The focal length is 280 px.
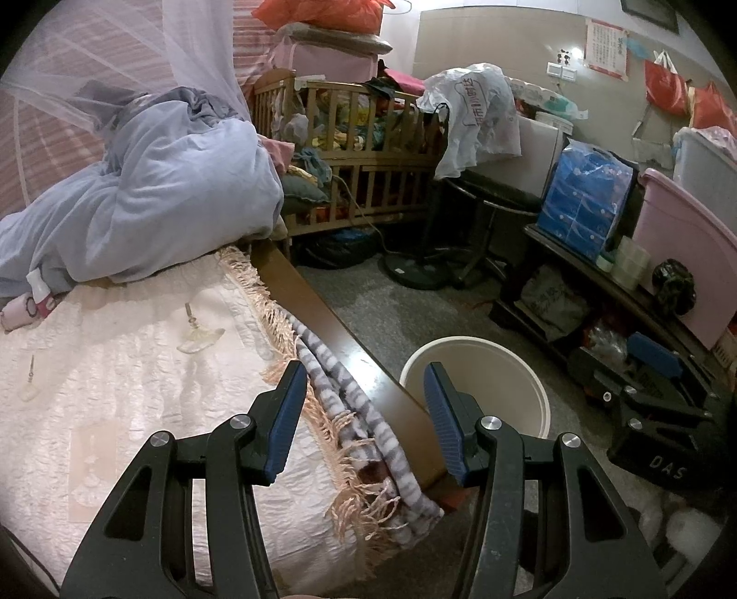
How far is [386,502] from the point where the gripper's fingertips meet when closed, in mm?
160

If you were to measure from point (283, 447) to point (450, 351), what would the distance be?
45.7cm

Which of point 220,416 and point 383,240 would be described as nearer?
point 220,416

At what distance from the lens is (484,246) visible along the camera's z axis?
4.328ft

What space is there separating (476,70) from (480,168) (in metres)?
0.463

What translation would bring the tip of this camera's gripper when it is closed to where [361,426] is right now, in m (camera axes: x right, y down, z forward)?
(-0.003, 0.083, 0.118)

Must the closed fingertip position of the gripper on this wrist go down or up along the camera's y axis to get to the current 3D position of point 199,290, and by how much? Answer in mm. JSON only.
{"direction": "up", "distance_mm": 51}

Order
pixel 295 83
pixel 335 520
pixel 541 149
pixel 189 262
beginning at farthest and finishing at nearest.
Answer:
pixel 541 149 → pixel 295 83 → pixel 189 262 → pixel 335 520

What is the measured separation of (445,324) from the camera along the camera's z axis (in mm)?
1084

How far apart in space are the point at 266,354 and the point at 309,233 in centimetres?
94.9

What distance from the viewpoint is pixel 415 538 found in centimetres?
22.5

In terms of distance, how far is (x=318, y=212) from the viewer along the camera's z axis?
1.122 metres

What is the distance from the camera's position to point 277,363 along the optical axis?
0.968 ft

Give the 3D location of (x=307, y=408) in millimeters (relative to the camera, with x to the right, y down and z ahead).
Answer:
(-55, 104, 258)

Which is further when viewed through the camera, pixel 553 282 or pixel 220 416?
pixel 553 282

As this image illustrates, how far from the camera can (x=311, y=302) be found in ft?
1.337

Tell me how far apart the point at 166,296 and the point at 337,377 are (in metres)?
0.309

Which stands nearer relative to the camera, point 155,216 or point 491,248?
point 155,216

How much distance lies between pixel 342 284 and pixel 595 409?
1.176 meters

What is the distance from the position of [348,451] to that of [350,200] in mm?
1084

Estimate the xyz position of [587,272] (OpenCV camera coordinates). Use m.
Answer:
(0.708, -0.092, 0.699)

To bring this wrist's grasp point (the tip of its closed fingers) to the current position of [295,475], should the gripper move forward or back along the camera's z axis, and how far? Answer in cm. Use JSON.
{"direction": "forward", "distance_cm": 7.8}

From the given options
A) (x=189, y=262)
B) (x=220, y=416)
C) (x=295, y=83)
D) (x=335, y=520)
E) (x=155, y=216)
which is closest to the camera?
(x=335, y=520)

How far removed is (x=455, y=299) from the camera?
48.35 inches

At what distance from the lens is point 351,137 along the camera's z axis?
0.972 m

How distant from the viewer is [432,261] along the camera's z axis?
4.513ft

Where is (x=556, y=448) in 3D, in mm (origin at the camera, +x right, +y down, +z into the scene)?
(59, 45, 64)
